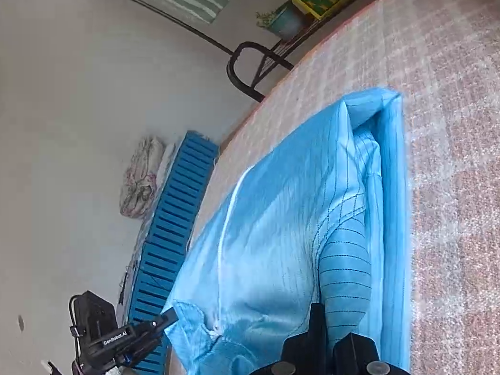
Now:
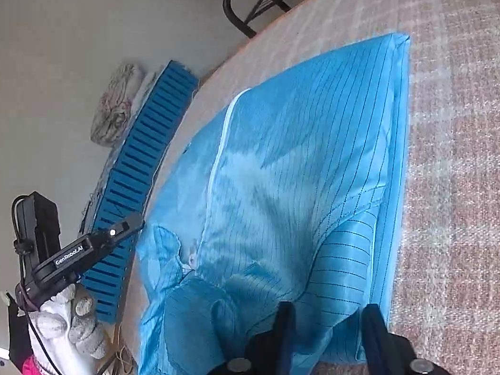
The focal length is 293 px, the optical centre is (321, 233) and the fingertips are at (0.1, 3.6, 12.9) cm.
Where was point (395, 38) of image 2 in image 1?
[385, 95]
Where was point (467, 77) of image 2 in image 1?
[462, 125]
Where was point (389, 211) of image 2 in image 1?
[395, 274]
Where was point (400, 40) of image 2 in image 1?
[389, 97]
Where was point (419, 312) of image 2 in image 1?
out of view
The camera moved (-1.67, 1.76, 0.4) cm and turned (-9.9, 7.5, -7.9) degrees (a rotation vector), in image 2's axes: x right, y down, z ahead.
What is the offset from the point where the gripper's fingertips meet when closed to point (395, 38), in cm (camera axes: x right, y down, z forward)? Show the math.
Match in image 1: (385, 95)
Lens distortion: too large to triangulate
Estimated depth ≈ 17.3 cm
Right of the camera ≈ 5.4 cm
Down from the camera ≈ -14.2 cm
From the fingertips = (right, down, depth) - fingertips = (5.4, -14.2, 17.3) - (0.1, 3.6, 12.9) = (5.3, -17.8, 4.4) cm
Would closing now pinch that exact spot? no
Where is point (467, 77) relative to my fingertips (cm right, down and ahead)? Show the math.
Match in image 1: (462, 125)
Lens distortion: too large to triangulate
Estimated depth ≈ 15.3 cm
Right of the camera ≈ 9.4 cm
Down from the camera ≈ -10.1 cm
From the fingertips = (right, down, depth) - fingertips = (9.4, -10.1, 15.3) - (0.1, 3.6, 12.9) = (9.3, -13.7, 2.4) cm
Would closing now pinch that exact spot? no
